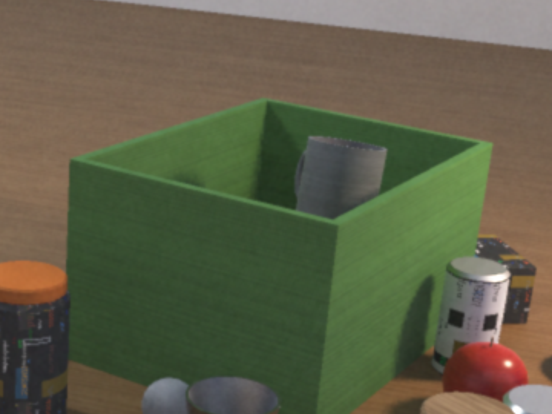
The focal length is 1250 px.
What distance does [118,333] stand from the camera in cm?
127.1

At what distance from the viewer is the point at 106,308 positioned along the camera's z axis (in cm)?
127.1

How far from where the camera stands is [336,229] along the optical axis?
1.122m

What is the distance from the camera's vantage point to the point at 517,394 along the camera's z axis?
1.076 metres

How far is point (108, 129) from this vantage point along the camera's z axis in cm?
225.6

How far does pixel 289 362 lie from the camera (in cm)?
117.8

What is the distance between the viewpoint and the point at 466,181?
141.0 centimetres

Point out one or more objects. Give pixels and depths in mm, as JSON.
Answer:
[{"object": "jar", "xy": [23, 347], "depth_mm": 1109}]

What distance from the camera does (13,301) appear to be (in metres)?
1.099
